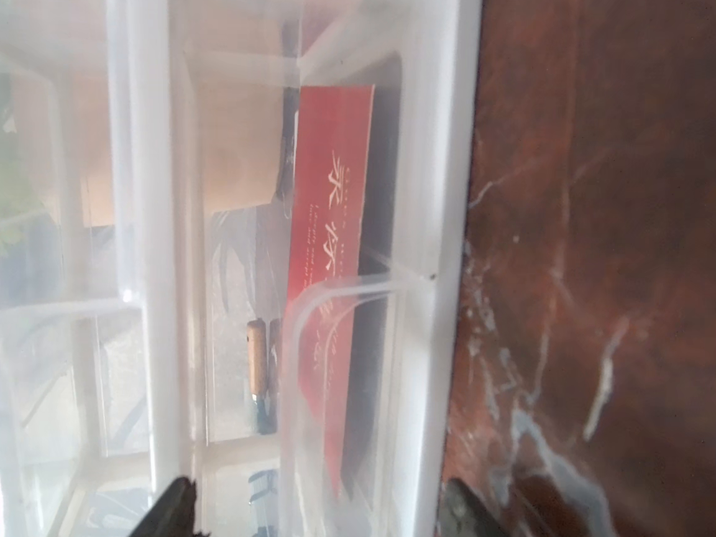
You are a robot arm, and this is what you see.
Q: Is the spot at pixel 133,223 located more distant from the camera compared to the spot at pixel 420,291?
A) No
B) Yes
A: A
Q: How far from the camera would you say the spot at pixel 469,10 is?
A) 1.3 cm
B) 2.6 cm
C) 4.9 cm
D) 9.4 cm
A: D
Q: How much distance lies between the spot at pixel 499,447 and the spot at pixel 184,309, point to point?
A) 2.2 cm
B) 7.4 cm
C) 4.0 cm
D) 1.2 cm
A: B
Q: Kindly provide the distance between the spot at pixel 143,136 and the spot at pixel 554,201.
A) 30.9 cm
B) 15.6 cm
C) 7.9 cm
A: C
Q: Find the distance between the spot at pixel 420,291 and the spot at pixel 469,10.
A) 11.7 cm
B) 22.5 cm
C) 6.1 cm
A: C
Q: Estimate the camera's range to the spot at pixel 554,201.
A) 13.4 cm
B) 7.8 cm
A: B
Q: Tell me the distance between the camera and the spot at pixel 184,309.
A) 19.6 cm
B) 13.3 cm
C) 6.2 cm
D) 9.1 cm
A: D
